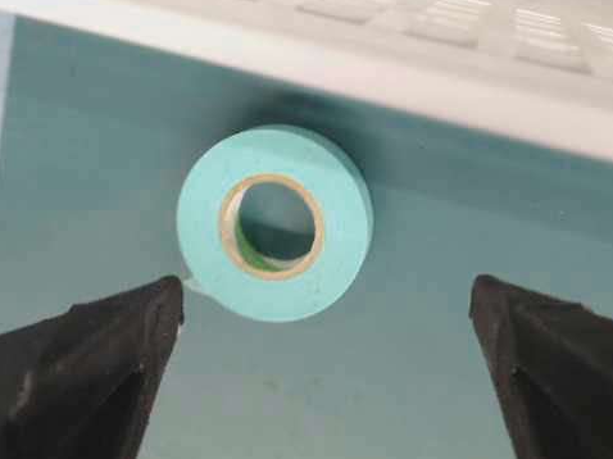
> Point to the can.
can not visible
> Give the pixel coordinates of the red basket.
not found
> Give the depth of the point at (x=453, y=60) relative to the camera.
approx. 10.2 cm
> Where in the image can you see a white basket?
(x=432, y=66)
> is the point at (x=335, y=10) behind the tape depth-wise
True or false?
false
